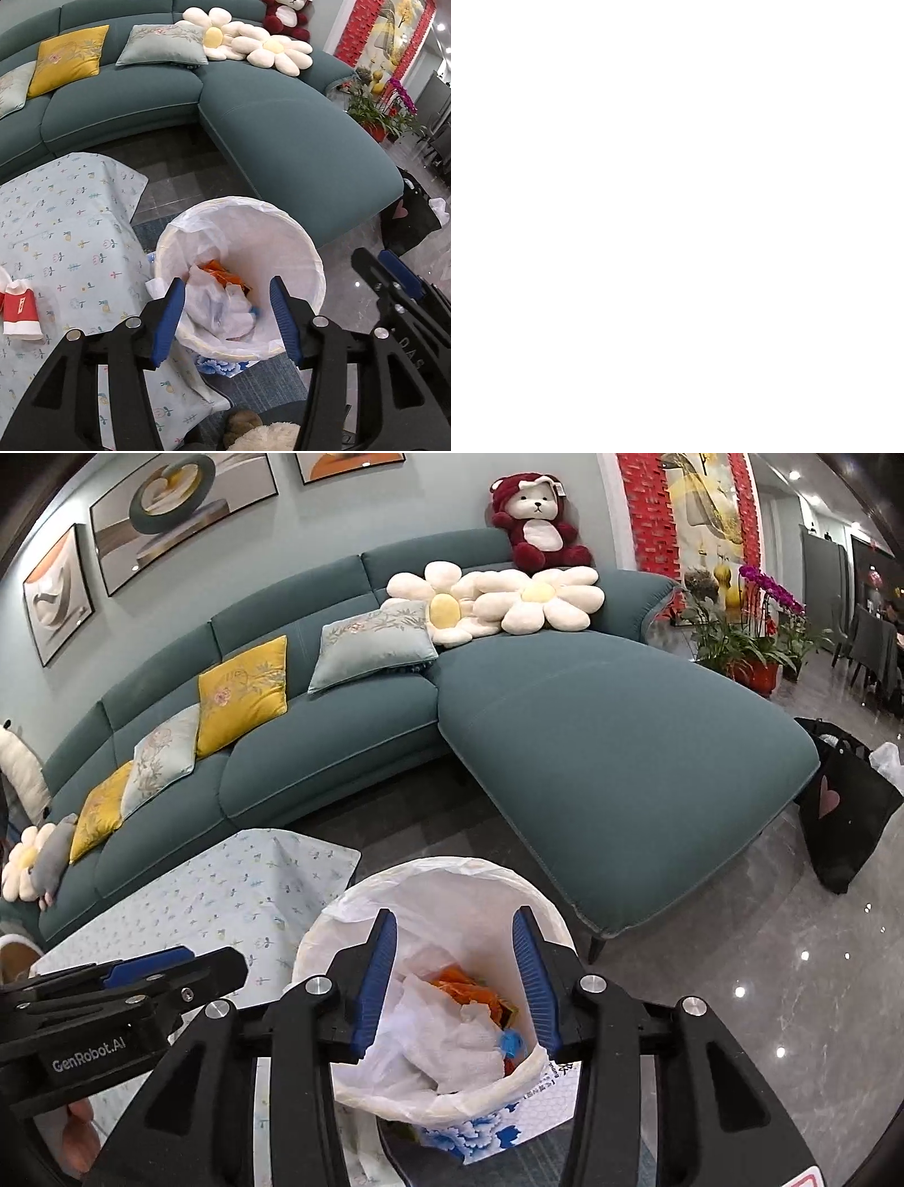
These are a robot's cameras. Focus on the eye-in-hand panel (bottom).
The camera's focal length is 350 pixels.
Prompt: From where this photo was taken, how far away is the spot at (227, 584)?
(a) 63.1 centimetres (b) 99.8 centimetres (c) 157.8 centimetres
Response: (b) 99.8 centimetres

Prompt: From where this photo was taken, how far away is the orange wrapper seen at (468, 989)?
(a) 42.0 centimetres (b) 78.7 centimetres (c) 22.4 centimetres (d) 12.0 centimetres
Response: (a) 42.0 centimetres

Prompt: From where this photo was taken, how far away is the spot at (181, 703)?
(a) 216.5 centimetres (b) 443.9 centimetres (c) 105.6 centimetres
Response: (c) 105.6 centimetres

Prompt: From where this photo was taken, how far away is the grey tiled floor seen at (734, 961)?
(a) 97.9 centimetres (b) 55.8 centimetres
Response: (b) 55.8 centimetres

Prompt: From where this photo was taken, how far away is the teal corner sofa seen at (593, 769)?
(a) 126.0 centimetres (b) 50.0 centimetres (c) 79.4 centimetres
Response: (b) 50.0 centimetres

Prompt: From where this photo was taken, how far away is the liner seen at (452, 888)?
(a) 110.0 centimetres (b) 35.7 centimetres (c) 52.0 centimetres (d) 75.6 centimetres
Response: (b) 35.7 centimetres

